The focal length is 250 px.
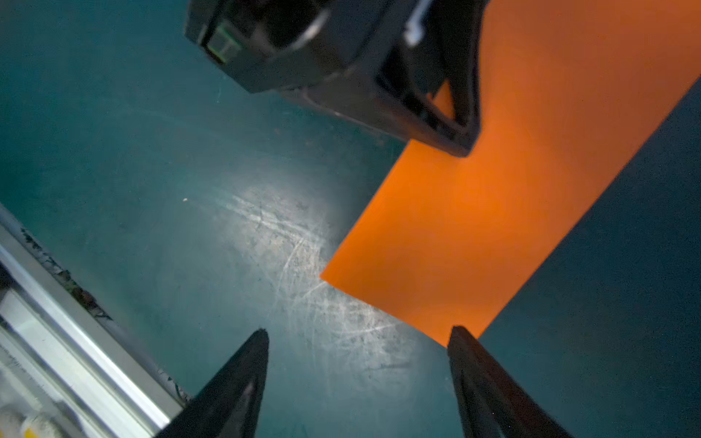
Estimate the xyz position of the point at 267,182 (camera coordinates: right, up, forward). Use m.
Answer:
(-0.050, 0.021, 0.147)

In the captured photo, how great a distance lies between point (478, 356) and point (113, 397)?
0.241 m

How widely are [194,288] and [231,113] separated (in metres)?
0.107

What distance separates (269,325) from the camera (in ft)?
0.524

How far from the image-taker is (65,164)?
0.164 metres

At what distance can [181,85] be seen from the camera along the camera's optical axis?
0.146 meters

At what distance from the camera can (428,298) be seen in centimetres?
12.6

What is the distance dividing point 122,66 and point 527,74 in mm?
226

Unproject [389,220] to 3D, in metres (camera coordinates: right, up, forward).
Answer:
(0.018, 0.000, 0.114)

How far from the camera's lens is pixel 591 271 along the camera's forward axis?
0.130m

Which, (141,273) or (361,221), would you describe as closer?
(361,221)

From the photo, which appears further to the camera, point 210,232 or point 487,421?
point 210,232

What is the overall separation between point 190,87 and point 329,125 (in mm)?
89

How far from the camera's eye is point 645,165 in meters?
0.120

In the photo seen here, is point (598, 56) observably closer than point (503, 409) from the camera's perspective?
No

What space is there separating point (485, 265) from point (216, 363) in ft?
0.574

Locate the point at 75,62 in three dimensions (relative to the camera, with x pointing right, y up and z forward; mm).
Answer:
(-176, 94, 153)

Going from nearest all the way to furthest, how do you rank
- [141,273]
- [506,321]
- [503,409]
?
1. [503,409]
2. [506,321]
3. [141,273]

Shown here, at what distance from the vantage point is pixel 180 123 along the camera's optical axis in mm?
150

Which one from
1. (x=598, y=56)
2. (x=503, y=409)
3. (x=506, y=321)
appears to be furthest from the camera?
(x=506, y=321)

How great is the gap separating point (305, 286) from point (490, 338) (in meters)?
0.110

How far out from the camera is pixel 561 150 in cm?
11.0

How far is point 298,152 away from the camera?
0.142 m
